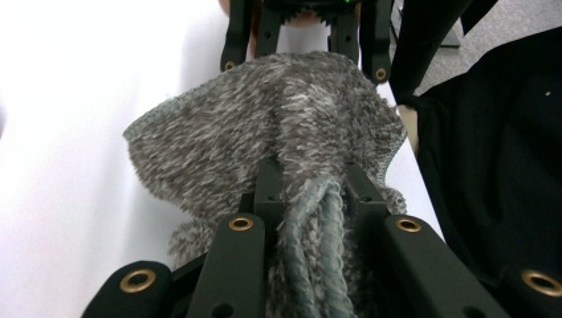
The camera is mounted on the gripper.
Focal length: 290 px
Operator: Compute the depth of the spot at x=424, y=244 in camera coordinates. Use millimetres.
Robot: 65 millimetres.
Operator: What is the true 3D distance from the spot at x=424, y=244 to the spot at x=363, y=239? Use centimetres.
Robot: 1.8 centimetres.
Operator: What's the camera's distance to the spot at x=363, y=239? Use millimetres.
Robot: 80 millimetres.
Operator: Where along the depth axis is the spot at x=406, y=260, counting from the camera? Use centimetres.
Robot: 6.0 centimetres.
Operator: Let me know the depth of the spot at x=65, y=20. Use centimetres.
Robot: 24.2 centimetres.
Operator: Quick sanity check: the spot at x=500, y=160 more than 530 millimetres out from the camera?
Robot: No.
